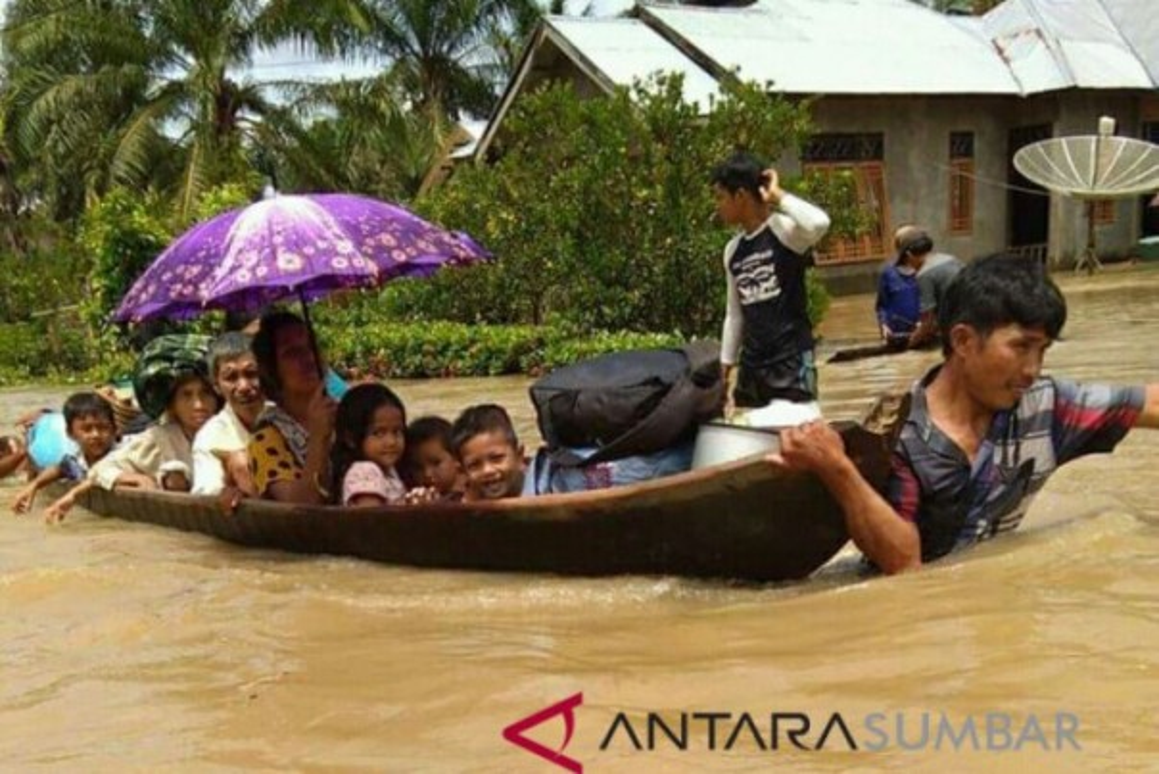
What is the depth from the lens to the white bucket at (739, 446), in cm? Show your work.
Opposite edges: (693, 450), (778, 429)
True size parallel to the image plane ≈ 24.5 cm
Size in the image = √((778 − 693)² + (450 − 429)²) = 88 px
Focal length ≈ 1350 px
Depth = focal length × true size / size in the image = 1350 × 24.5 / 88 = 375.9 cm
